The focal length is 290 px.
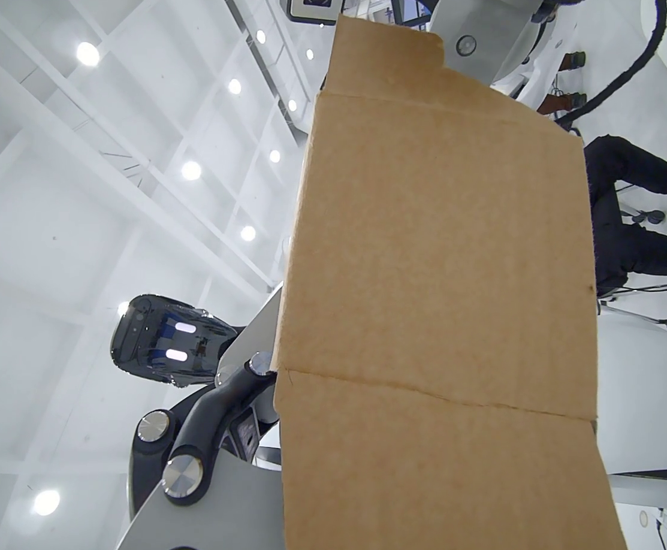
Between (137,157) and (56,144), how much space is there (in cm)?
101.2

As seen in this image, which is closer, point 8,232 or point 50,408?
point 8,232

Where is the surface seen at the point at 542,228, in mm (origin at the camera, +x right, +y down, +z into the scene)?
(53, -12, 76)

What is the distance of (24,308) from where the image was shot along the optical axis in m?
3.044

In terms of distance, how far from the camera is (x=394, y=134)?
80 mm

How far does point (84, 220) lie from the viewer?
3522mm

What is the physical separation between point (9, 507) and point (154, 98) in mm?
6050

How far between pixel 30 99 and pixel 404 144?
4719 mm

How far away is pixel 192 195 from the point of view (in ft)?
15.641

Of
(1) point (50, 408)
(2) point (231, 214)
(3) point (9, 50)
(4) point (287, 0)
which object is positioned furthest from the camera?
(2) point (231, 214)

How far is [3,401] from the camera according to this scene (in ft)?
9.484

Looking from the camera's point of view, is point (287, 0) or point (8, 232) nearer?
point (287, 0)

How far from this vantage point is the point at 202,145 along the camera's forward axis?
15.992 feet

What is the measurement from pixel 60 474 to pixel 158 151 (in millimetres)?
4972

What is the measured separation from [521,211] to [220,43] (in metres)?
6.774

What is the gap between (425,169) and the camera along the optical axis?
7.9 centimetres

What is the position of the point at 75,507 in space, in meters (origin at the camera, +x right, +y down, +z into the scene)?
(-3.793, 3.456, 3.520)

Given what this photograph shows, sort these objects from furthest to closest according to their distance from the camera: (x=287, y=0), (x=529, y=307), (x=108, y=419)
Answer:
(x=108, y=419) > (x=287, y=0) > (x=529, y=307)

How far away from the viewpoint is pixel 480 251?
0.240 feet

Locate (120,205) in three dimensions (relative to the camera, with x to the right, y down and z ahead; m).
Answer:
(-3.078, -0.996, 3.755)

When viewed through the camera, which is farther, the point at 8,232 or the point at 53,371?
the point at 53,371

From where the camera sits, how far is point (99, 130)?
11.534 ft

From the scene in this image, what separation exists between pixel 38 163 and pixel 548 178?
4.959 metres
